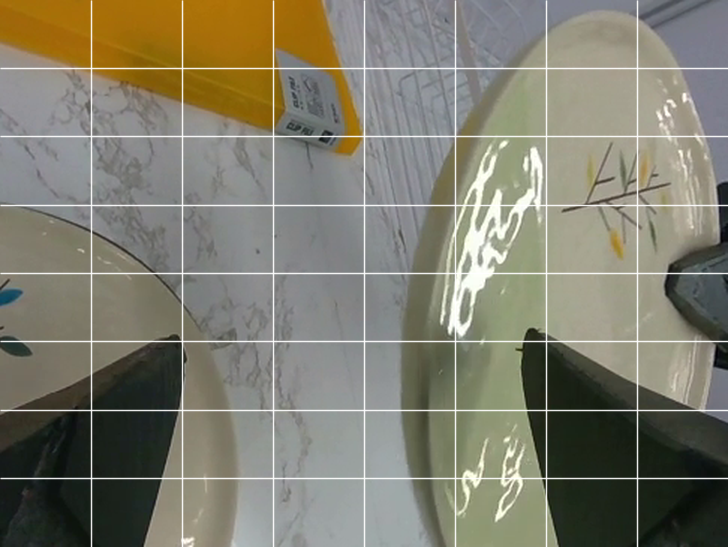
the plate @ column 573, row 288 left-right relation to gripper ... right
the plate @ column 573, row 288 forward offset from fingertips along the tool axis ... 3.6 centimeters
